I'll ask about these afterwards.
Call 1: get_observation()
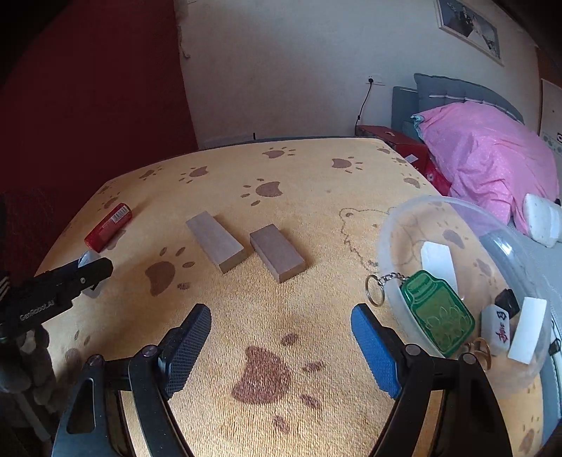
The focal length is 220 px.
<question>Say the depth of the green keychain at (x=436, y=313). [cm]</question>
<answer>11 cm.</answer>
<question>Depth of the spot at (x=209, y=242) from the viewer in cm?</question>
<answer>21 cm.</answer>
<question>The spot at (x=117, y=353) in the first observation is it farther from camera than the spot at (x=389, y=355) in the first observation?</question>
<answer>Yep.</answer>
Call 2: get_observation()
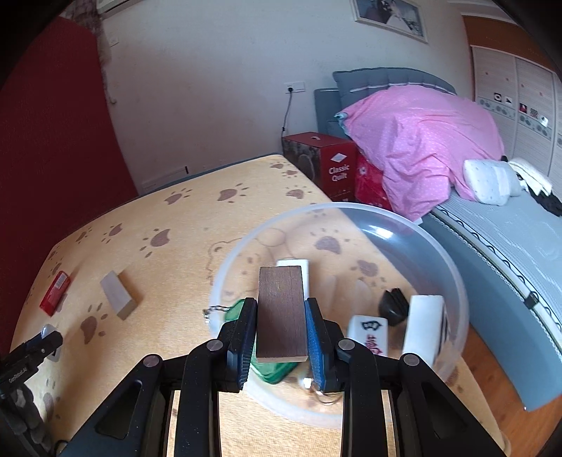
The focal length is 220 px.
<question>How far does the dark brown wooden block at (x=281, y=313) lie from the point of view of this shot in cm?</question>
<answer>12 cm.</answer>
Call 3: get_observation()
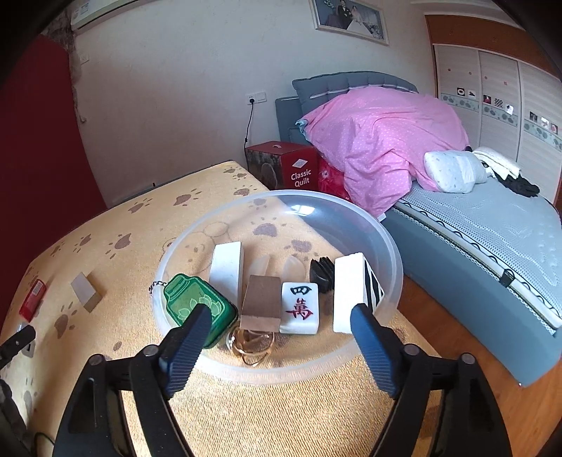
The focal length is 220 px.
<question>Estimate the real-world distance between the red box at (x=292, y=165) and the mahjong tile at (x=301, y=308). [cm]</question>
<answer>127 cm.</answer>
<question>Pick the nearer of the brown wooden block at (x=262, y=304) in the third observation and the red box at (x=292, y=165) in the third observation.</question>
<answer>The brown wooden block.</answer>
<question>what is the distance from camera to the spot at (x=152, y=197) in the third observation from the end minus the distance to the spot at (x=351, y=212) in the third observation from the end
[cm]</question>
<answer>8 cm.</answer>
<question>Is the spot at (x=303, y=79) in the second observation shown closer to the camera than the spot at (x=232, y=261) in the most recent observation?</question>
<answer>Nope.</answer>
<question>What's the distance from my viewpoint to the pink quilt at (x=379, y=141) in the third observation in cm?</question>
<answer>89 cm.</answer>
